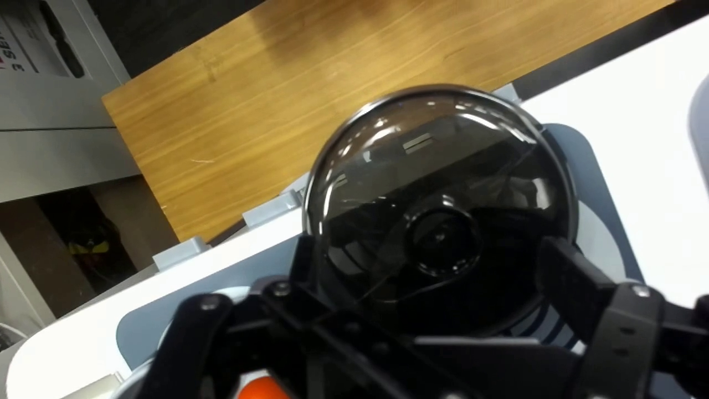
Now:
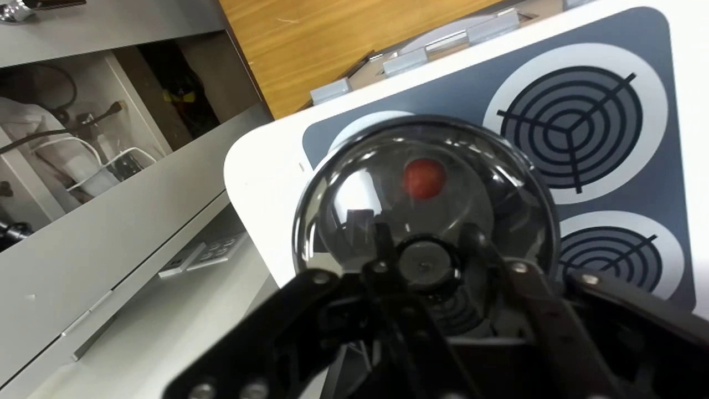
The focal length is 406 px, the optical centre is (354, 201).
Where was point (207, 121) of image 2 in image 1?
[123, 272]
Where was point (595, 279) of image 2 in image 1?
on the gripper
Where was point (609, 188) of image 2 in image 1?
hidden
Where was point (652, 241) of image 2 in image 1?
out of view
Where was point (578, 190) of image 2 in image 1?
hidden
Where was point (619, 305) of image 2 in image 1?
on the gripper
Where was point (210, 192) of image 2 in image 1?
hidden
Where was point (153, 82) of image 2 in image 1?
[54, 236]
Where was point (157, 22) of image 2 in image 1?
[51, 173]
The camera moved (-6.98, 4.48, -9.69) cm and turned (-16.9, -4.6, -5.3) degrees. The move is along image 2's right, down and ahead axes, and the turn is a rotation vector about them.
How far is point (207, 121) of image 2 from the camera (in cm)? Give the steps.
In image 1: (123, 272)
Lens distortion: small
With the camera's turn undone = (123, 272) rotated by (16.9, 4.6, 5.3) degrees = (165, 132)
Parallax in x = 165 − 207 = -42 px
Pixels from centre = 165 − 354 = -189 px
Depth = (focal length × move right − pixels from centre × move ahead) / parallax = (406 × (-6.98) − (-189) × (-9.69)) / (-42) = (-2833.88 − 1831.41) / (-42) = -4665.29 / (-42) = 111.1 cm
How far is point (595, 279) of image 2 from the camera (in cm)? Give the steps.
In image 1: it moves with the camera, so can't triangulate
Depth by eye ≈ 11.9 cm
